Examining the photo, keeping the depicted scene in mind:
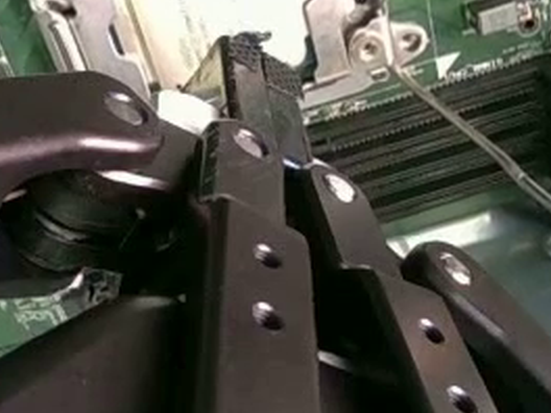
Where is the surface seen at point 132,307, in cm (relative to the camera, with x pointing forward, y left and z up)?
(9.0, 1.6, -1.1)

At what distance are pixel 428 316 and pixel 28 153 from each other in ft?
0.173

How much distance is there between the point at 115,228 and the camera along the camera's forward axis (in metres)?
0.116

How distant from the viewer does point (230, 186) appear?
0.115 meters

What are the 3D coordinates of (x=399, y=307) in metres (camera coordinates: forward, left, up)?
(0.104, -0.015, -0.012)

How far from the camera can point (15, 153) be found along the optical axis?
0.096 m

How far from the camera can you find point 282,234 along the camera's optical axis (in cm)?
10.7

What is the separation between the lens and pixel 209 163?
120mm

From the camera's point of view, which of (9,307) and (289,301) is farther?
(9,307)

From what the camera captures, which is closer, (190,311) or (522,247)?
(190,311)

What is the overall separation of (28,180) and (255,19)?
104 mm

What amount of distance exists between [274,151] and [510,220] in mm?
145

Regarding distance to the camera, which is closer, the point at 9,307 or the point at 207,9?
the point at 207,9

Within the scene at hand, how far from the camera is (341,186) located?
134mm

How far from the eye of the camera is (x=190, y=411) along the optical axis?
74 millimetres

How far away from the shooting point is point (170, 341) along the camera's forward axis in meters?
0.088

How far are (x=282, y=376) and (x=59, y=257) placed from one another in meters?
0.046

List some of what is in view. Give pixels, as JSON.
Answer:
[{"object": "thin wire locking lever", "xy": [504, 159]}]
